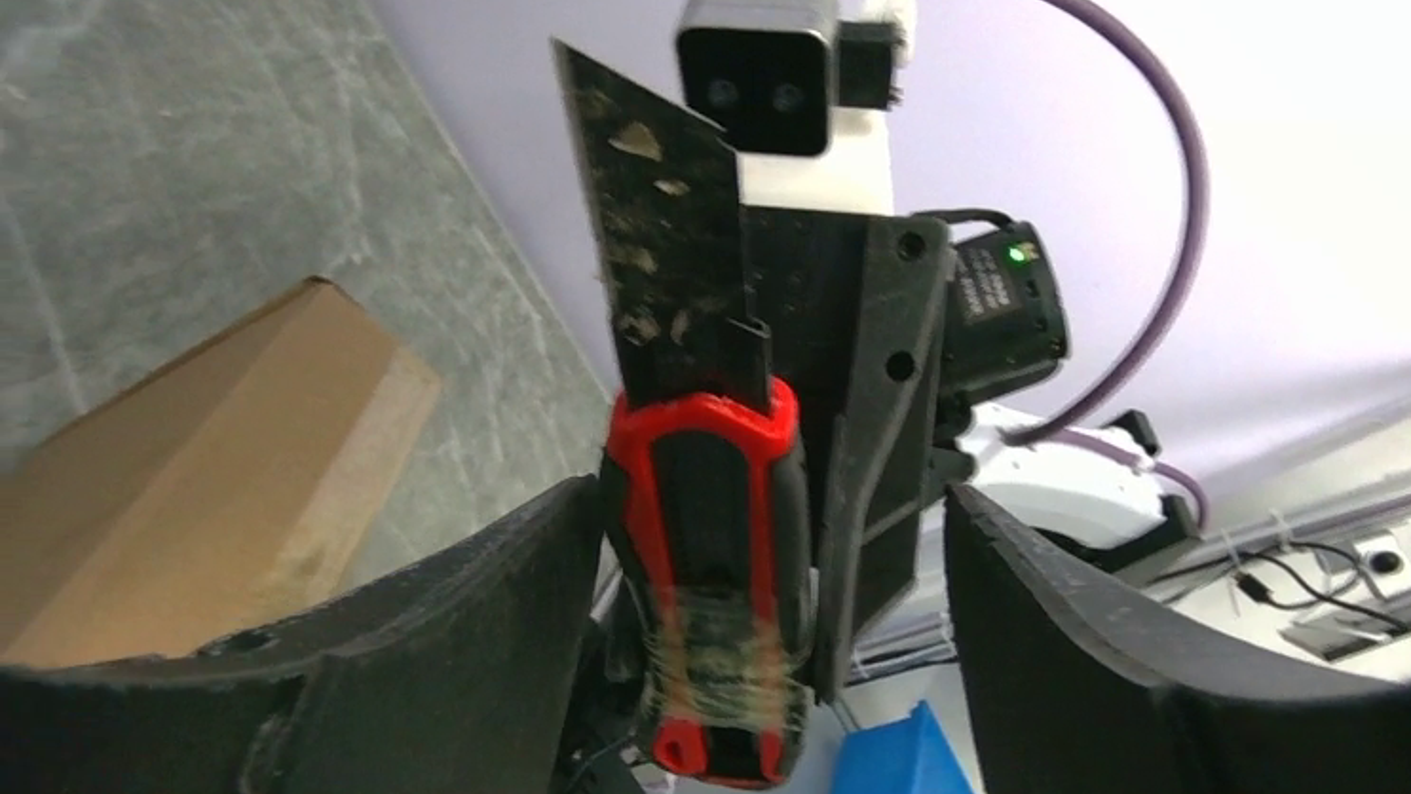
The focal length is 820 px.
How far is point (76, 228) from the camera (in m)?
0.410
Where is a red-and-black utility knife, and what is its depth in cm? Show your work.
Pixel: (701, 473)
Endpoints: (612, 420), (795, 400)
Apparent size = sqrt((795 - 612)^2 + (420 - 400)^2) = 184 px
True size: about 2.6 cm
Depth = focal length * true size / apparent size = 820 * 2.6 / 184 = 11.6 cm
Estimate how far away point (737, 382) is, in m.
0.109
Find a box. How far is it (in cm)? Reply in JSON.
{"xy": [192, 506], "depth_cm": 22.8}
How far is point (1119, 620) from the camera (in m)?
0.084
